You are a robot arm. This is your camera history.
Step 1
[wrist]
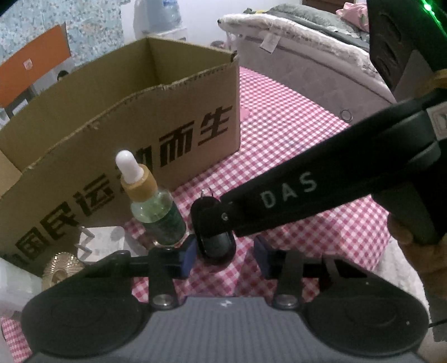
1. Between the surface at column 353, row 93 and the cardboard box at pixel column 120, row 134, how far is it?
50.9 centimeters
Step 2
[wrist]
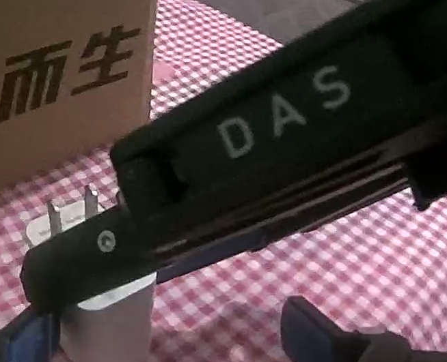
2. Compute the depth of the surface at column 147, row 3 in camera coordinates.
22.7 centimeters
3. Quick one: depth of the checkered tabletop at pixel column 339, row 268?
22.0 centimeters
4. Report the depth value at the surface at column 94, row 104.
24.0 centimeters
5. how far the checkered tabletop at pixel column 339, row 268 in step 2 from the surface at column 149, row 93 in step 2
13.2 centimeters
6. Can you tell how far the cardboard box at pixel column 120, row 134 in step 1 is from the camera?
12.1 centimeters
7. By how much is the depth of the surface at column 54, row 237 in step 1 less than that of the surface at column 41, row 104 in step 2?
8.6 centimeters
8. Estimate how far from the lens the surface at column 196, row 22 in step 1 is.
136.9 centimeters
